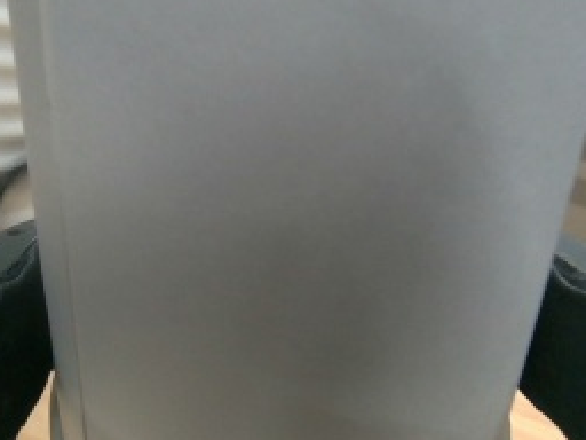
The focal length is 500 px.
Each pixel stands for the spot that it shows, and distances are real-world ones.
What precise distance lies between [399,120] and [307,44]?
0.035 feet

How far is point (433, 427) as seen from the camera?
6.5 centimetres

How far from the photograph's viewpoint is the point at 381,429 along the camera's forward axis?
0.062m

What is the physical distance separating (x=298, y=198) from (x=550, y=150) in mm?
26

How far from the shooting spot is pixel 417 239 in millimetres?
51

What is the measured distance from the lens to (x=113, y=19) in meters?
0.042

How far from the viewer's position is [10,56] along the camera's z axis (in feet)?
0.532

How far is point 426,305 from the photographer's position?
5.5cm

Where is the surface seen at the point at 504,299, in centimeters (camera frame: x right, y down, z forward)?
(2.4, 0.9, 5.9)

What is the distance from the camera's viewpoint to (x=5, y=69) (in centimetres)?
16.3

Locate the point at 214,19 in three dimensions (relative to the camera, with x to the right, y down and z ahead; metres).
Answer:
(-0.007, -0.017, 0.041)

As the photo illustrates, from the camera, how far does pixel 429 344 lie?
58mm

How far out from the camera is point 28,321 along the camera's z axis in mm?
69

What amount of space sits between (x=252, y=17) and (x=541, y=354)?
2.72 inches

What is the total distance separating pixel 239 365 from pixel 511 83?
0.039 metres

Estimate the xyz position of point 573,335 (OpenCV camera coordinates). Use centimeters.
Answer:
(3.9, 1.6, 7.5)
